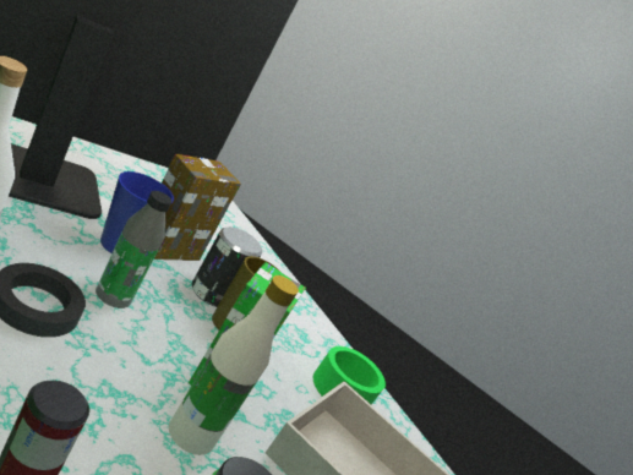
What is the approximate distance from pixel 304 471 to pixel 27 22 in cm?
72.4

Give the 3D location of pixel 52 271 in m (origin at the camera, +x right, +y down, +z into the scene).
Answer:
(-0.347, 0.044, 0.842)

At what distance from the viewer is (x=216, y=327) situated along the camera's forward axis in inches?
38.67

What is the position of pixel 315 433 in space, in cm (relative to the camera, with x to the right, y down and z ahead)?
(-0.3, 26.2, 89.3)

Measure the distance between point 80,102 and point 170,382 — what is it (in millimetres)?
460

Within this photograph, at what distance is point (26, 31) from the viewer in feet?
3.055

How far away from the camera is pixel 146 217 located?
84.6 centimetres

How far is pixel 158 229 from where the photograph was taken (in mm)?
855

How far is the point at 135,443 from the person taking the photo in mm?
710

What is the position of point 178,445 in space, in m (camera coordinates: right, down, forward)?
(-0.157, 0.236, 0.742)

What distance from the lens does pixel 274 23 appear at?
1.062 m

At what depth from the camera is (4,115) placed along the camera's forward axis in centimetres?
62.2

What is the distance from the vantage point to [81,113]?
3.281 feet

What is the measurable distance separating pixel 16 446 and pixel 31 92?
2.091ft

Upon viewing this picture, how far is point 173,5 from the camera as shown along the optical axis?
38.93 inches
